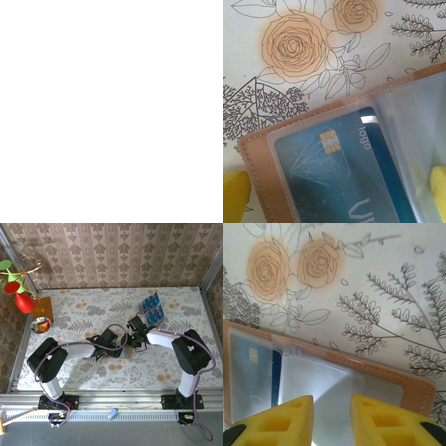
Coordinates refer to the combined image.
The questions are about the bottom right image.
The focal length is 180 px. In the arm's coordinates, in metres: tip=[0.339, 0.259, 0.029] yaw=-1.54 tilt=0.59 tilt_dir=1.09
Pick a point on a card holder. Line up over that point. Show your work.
Card holder: pixel (412, 385)
Where the gripper would land: (344, 391)
Error right in the picture ≈ 0.036 m
Error up in the picture ≈ 0.011 m
Picture right, in the arm's axes = (cos(yaw), sin(yaw)) = (cos(-1.54), sin(-1.54)) = (0.031, -1.000)
Picture up, in the arm's axes = (-sin(yaw), cos(yaw)) = (1.000, 0.031)
Move = error right × picture right + error up × picture up = 0.036 × (0.031, -1.000) + 0.011 × (1.000, 0.031) = (0.012, -0.036) m
New position = tip + move = (0.339, 0.259) + (0.012, -0.036) = (0.351, 0.223) m
Distance to move = √(0.012² + (-0.036)²) = 0.038 m
Already lined up (within 0.02 m)? 0.038 ≥ 0.02, so no
